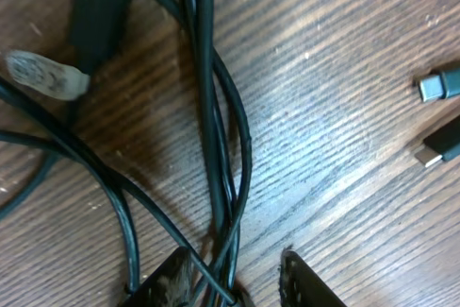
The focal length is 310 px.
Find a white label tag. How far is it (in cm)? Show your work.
Location: (54, 78)
Opposite edges: (40, 92), (51, 60)
Span in pixels = √((51 - 40)² + (92 - 60)²) = 34 px
Real span ≈ 1.0 cm
Depth = focal length · real span / span in pixels = 310 · 1.0 / 34 = 9.1 cm
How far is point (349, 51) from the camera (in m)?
0.101
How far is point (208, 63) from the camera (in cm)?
9.1
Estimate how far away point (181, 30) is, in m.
0.089
